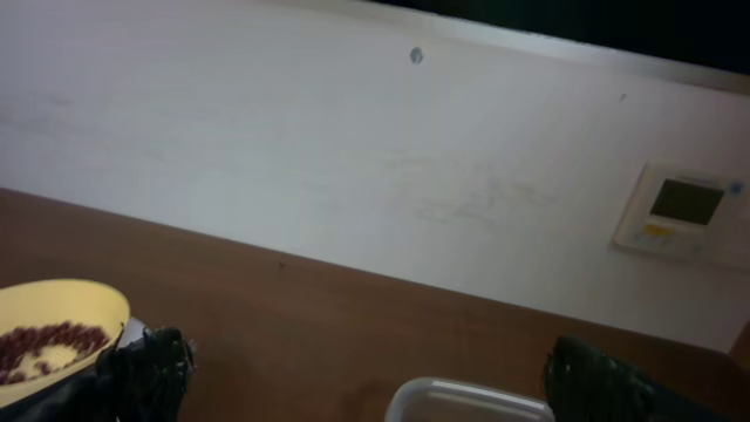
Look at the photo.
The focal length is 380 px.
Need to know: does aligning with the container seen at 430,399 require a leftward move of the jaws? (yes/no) no
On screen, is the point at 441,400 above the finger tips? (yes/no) no
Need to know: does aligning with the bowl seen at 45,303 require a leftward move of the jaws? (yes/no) yes
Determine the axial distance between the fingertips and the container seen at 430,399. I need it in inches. about 5.9 inches
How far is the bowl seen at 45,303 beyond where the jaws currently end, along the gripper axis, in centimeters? about 18.5 centimeters
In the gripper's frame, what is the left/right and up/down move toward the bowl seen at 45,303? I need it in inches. left 11.0 inches, then down 5.3 inches
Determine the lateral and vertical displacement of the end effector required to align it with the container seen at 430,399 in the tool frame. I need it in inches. right 1.9 inches, then down 7.9 inches
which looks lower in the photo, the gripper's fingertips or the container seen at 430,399 the container seen at 430,399
